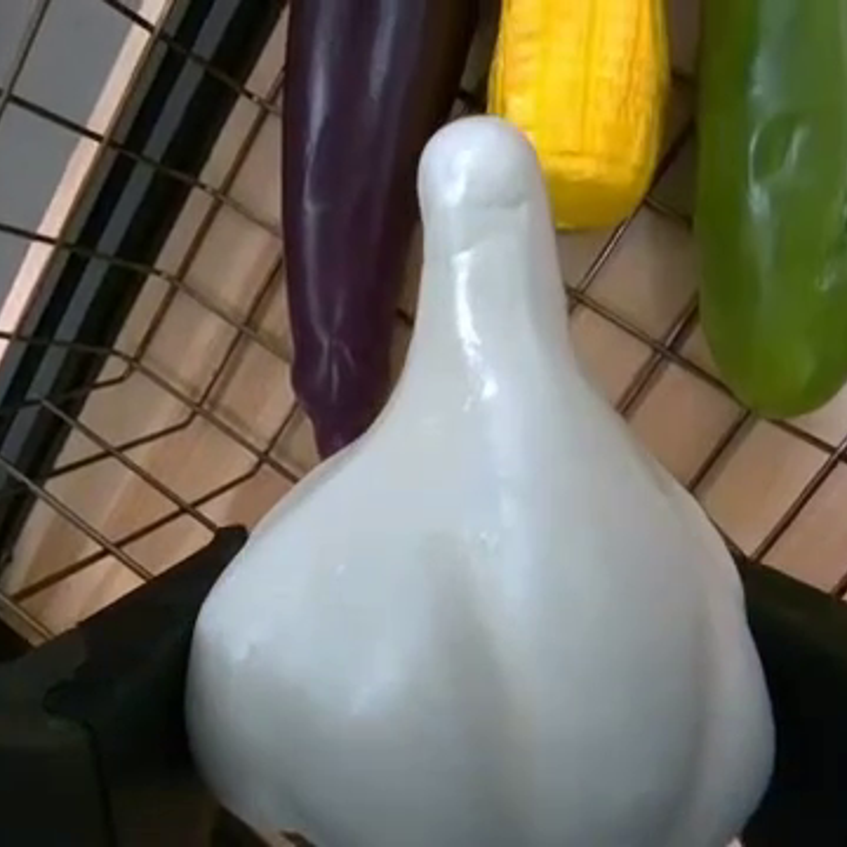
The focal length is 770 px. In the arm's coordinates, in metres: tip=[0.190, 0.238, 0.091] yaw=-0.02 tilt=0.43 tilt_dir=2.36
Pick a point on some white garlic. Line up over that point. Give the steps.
White garlic: at (483, 589)
Going straight down, the gripper lands at: (463, 563)
Offset right in the picture ~ 0.012 m
Offset up in the picture ~ 0.007 m (measured parallel to the ground, though from here the point appears below the landing spot)
Picture right, in the arm's axes = (cos(yaw), sin(yaw)) = (cos(-0.02), sin(-0.02)) = (1.000, -0.020)
Picture up, in the arm's axes = (-sin(yaw), cos(yaw)) = (0.020, 1.000)
Move = offset right * picture right + offset up * picture up = 0.012 * (1.000, -0.020) + 0.007 * (0.020, 1.000) = (0.012, 0.007) m
New position = tip + move = (0.190, 0.238) + (0.012, 0.007) = (0.202, 0.245) m
Distance to move = sqrt(0.012**2 + 0.007**2) = 0.014 m
Lined up already (within 0.02 m)? 0.014 < 0.02, so yes
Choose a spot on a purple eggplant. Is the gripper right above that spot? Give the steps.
Purple eggplant: at (351, 191)
Going straight down, the gripper lands at: (463, 563)
Offset right in the picture ~ -0.039 m
Offset up in the picture ~ 0.069 m
Picture right, in the arm's axes = (cos(yaw), sin(yaw)) = (cos(-0.02), sin(-0.02)) = (1.000, -0.020)
Picture up, in the arm's axes = (-sin(yaw), cos(yaw)) = (0.020, 1.000)
Move = offset right * picture right + offset up * picture up = -0.039 * (1.000, -0.020) + 0.069 * (0.020, 1.000) = (-0.038, 0.070) m
New position = tip + move = (0.190, 0.238) + (-0.038, 0.070) = (0.152, 0.308) m
Distance to move = sqrt((-0.038)**2 + 0.070**2) = 0.080 m
Lined up (within 0.02 m)? 0.080 >= 0.02, so no
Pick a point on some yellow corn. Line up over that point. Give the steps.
Yellow corn: at (579, 92)
Going straight down, the gripper lands at: (463, 563)
Offset right in the picture ~ 0.011 m
Offset up in the picture ~ 0.083 m
Picture right, in the arm's axes = (cos(yaw), sin(yaw)) = (cos(-0.02), sin(-0.02)) = (1.000, -0.020)
Picture up, in the arm's axes = (-sin(yaw), cos(yaw)) = (0.020, 1.000)
Move = offset right * picture right + offset up * picture up = 0.011 * (1.000, -0.020) + 0.083 * (0.020, 1.000) = (0.013, 0.083) m
New position = tip + move = (0.190, 0.238) + (0.013, 0.083) = (0.203, 0.321) m
Distance to move = sqrt(0.013**2 + 0.083**2) = 0.084 m
Lined up already (within 0.02 m)? 0.084 >= 0.02, so no
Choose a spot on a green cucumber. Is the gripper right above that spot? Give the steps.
Green cucumber: at (822, 191)
Going straight down, the gripper lands at: (463, 563)
Offset right in the picture ~ 0.056 m
Offset up in the picture ~ 0.061 m
Picture right, in the arm's axes = (cos(yaw), sin(yaw)) = (cos(-0.02), sin(-0.02)) = (1.000, -0.020)
Picture up, in the arm's axes = (-sin(yaw), cos(yaw)) = (0.020, 1.000)
Move = offset right * picture right + offset up * picture up = 0.056 * (1.000, -0.020) + 0.061 * (0.020, 1.000) = (0.057, 0.060) m
New position = tip + move = (0.190, 0.238) + (0.057, 0.060) = (0.247, 0.298) m
Distance to move = sqrt(0.057**2 + 0.060**2) = 0.083 m
Lined up (within 0.02 m)? 0.083 >= 0.02, so no
